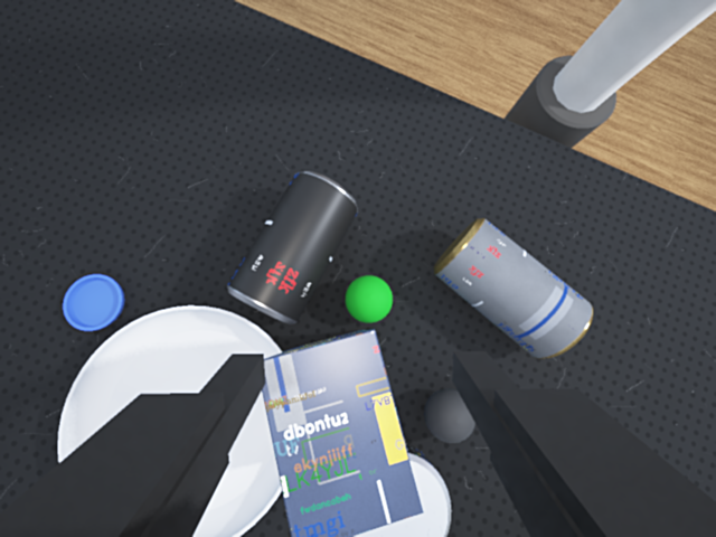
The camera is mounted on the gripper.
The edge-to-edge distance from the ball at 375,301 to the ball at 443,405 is 7.9 centimetres.
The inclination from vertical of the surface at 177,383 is 90°.
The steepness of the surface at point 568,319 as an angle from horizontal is 5°.
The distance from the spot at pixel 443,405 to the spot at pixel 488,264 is 12.1 centimetres.
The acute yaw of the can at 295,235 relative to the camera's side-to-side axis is 62°.
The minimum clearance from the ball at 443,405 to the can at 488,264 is 6.6 centimetres.
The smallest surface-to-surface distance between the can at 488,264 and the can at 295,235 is 8.6 centimetres.
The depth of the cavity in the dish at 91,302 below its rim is 0.6 centimetres.
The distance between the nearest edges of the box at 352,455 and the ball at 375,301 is 0.8 centimetres.
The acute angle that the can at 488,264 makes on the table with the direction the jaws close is 41°.
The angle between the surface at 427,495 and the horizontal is 0°.
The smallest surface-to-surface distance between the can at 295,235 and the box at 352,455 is 2.0 centimetres.
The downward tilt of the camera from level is 79°.
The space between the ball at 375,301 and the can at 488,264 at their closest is 4.3 centimetres.
